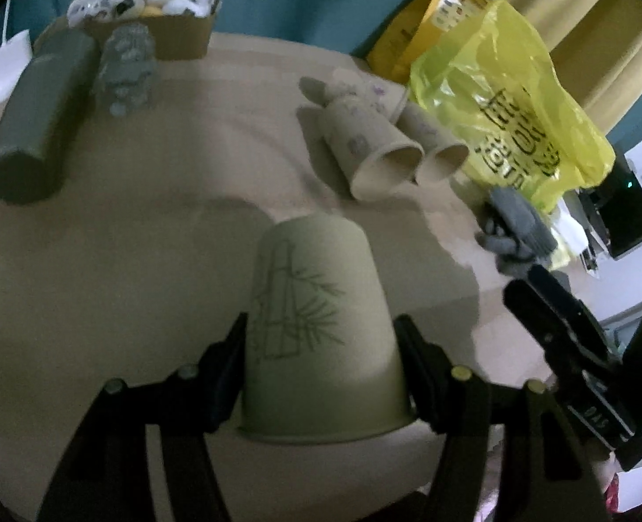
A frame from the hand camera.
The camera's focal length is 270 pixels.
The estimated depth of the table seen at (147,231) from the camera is 6 inches.
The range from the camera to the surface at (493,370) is 9 inches.
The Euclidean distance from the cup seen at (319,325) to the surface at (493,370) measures 10 inches.
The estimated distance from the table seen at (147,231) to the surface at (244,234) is 3 inches.
